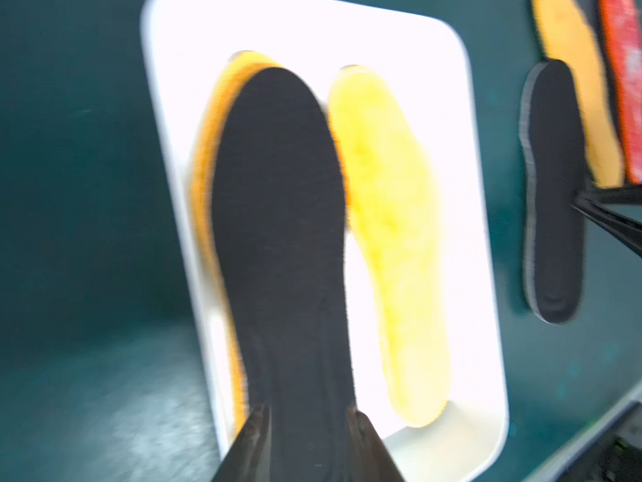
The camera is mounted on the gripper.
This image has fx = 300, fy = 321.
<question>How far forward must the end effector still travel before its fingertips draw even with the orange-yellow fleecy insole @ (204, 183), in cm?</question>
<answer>Close to 8.7 cm.</answer>
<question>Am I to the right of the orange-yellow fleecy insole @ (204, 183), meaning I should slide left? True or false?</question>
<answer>True</answer>
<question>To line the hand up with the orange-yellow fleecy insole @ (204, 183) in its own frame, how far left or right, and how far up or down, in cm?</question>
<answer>Move the gripper 5.3 cm left and 5.1 cm up.</answer>
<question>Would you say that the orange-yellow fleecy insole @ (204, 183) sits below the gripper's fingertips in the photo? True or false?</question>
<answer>False.</answer>
